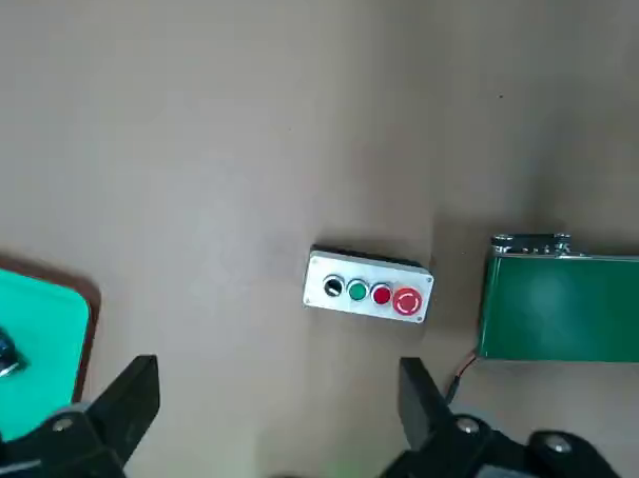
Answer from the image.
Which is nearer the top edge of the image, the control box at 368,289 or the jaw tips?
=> The control box at 368,289 is closer to the top edge than the jaw tips.
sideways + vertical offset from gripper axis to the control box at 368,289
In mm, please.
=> Shift 90 millimeters to the right and 78 millimeters down.
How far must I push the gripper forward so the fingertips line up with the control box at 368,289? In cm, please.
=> The control box at 368,289: 39.5 centimeters.
